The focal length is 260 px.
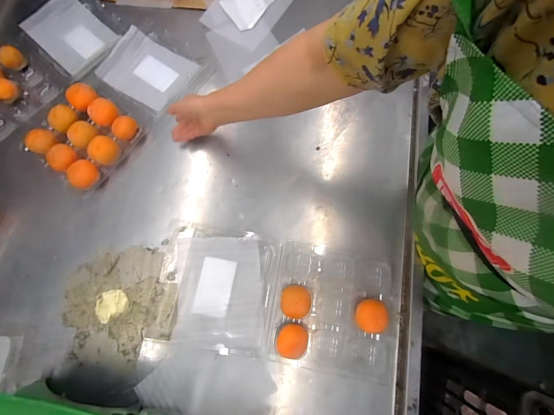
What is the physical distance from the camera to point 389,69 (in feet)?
0.857

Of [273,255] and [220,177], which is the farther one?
[220,177]

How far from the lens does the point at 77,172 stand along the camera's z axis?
526 millimetres

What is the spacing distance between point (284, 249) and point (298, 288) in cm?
7.7

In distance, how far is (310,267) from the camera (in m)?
0.489

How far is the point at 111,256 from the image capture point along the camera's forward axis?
526 millimetres

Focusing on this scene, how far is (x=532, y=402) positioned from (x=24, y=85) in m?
1.160

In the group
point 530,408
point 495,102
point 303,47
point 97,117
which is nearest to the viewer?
point 495,102

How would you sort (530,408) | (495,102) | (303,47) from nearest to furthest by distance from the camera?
(495,102) < (303,47) < (530,408)

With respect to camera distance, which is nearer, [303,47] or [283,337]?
[303,47]

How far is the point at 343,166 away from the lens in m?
0.546

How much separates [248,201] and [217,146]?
14.2cm

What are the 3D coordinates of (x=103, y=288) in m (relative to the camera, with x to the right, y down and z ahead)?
(-0.338, 0.159, 0.510)

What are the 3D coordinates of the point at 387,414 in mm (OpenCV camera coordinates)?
(184, 346, 435)

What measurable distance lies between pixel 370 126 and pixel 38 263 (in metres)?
0.742

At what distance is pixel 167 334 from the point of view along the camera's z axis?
18.88 inches

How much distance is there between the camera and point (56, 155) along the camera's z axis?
1.726 feet

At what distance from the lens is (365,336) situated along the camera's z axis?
451mm

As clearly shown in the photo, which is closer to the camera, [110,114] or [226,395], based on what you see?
[226,395]

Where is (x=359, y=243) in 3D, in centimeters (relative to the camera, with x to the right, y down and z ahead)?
(16.0, 6.9, 50.4)

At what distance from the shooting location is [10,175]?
22.36 inches

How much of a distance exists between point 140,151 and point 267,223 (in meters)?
0.322

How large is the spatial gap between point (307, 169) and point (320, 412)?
437 millimetres
